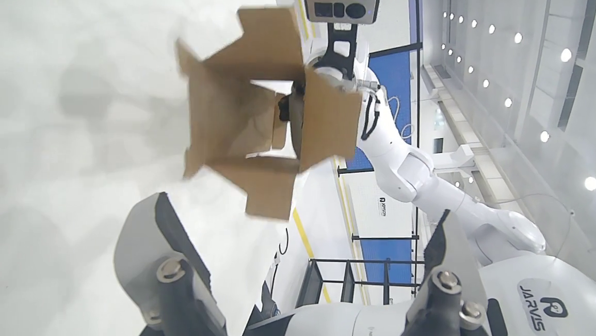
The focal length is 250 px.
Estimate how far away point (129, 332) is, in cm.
22.6
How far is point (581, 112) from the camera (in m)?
3.065
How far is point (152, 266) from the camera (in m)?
0.075
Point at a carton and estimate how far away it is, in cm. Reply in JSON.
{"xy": [235, 115], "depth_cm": 21.4}
